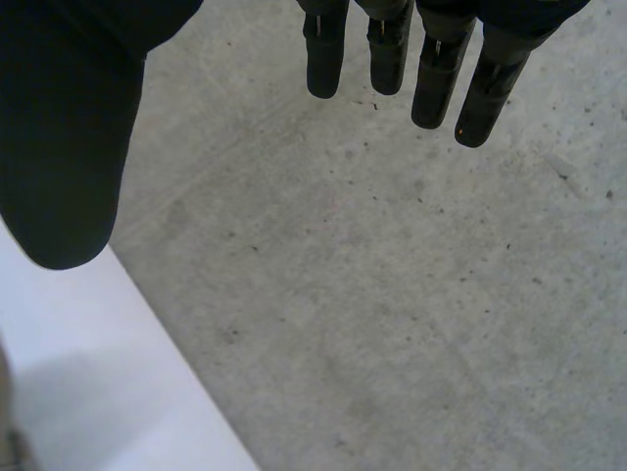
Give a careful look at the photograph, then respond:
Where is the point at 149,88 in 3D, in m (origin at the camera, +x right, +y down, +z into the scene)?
(-0.243, -0.217, 0.581)

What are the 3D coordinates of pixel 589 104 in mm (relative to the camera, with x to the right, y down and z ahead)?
(387, -177, 530)

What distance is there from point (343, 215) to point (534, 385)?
0.335m

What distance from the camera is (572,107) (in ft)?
1.744

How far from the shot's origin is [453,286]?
20.44 inches

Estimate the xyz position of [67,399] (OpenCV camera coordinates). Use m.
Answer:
(-0.203, 0.140, 0.320)

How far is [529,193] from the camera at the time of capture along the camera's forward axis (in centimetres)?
52.4

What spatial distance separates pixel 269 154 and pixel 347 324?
0.860 ft

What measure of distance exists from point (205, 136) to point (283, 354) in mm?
331

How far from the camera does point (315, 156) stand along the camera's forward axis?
551 mm

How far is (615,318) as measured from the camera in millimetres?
501

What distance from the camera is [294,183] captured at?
0.550 meters

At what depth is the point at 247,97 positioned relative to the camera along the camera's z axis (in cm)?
56.8

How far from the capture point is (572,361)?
0.499 metres

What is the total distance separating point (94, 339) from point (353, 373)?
31.6cm

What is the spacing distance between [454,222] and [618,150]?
24.5cm

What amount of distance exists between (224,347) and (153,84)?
40.4 cm

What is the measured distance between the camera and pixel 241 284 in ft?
1.776
